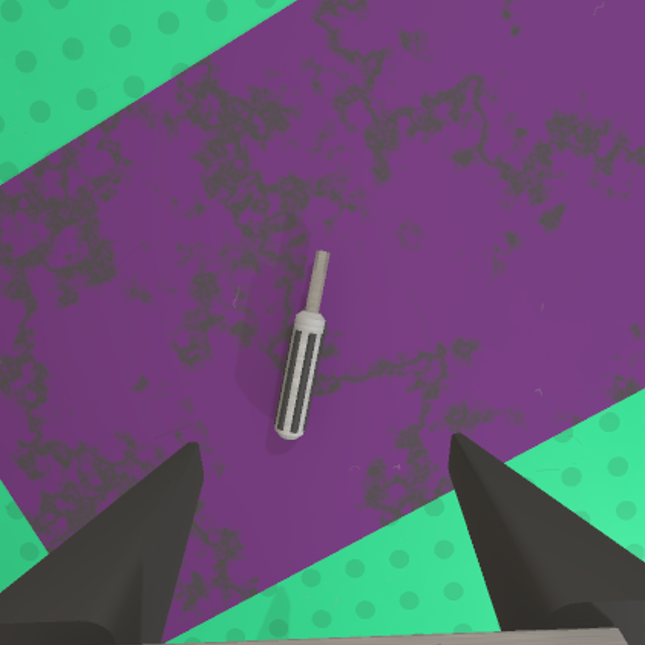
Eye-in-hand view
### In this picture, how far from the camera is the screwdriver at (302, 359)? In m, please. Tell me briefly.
It's about 0.228 metres away.

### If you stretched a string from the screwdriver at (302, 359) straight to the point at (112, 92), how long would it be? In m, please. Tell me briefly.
I'd say 0.169 metres.

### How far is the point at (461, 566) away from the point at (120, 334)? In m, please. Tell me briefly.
Approximately 0.228 metres.

